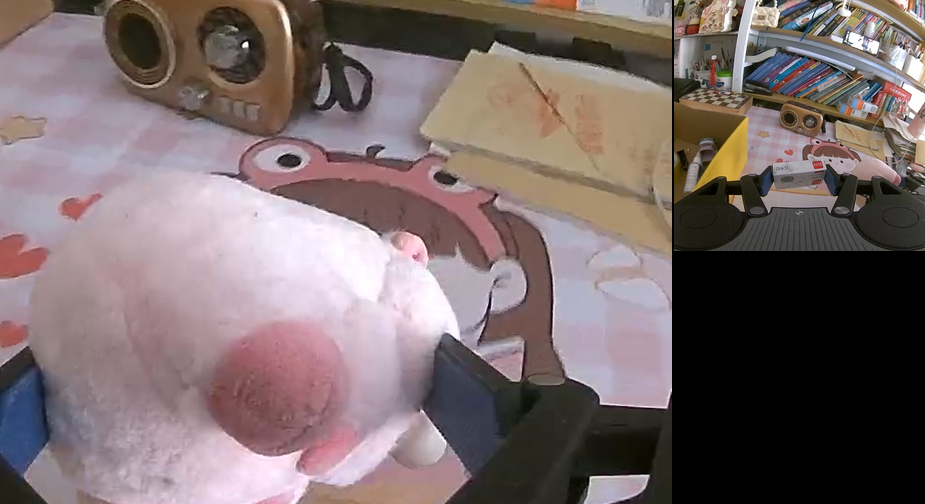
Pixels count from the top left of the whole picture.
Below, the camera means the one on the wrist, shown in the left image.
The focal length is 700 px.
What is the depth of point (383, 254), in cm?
12.3
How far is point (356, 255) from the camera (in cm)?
11.8
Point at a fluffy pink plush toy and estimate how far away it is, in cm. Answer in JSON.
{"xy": [232, 333], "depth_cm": 10.4}
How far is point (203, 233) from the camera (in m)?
0.113
